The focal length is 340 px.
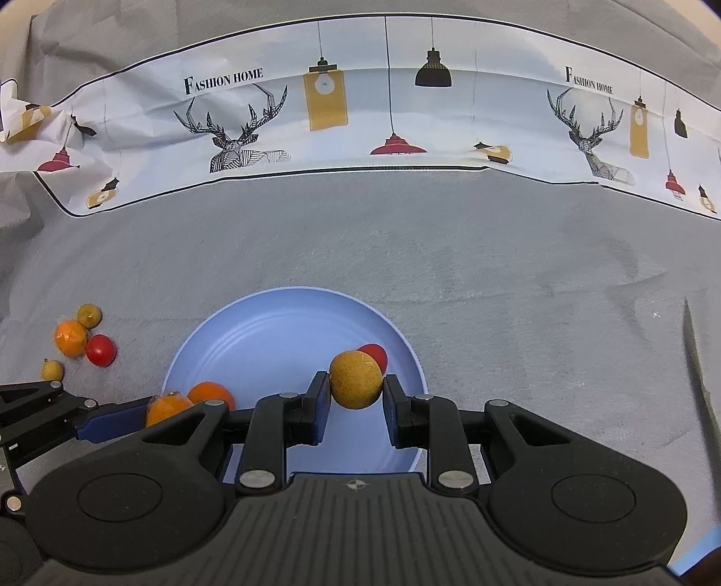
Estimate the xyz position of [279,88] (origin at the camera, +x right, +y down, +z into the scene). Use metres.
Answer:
(-0.121, -0.333, 0.435)

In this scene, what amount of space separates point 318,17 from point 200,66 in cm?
19.5

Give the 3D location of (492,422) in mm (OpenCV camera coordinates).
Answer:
(36, 31, 80)

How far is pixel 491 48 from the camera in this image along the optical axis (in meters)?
0.382

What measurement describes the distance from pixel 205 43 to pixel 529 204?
0.529 meters

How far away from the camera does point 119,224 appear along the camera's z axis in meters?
0.381

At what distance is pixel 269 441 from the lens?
0.235 ft

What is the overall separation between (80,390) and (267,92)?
477 millimetres

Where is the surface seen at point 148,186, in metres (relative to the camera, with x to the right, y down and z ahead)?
(-0.327, -0.182, 0.430)

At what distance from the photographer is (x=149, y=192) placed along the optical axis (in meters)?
0.421

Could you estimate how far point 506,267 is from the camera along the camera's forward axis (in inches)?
12.69

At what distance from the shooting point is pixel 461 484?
5.7cm

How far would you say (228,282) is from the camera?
321 mm

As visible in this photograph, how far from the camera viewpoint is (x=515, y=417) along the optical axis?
81 mm

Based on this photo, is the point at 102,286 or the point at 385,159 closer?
the point at 102,286

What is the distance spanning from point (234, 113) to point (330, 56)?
0.572 ft

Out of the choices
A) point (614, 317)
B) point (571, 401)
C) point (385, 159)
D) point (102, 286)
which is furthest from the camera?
point (385, 159)

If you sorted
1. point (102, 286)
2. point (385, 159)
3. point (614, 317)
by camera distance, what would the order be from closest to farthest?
point (614, 317) < point (102, 286) < point (385, 159)

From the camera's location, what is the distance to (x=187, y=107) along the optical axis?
0.423m

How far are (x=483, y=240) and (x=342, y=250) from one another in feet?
0.501

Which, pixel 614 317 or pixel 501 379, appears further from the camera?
pixel 614 317

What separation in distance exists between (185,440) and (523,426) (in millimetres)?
92

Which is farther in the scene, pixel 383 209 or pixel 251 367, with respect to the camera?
pixel 383 209
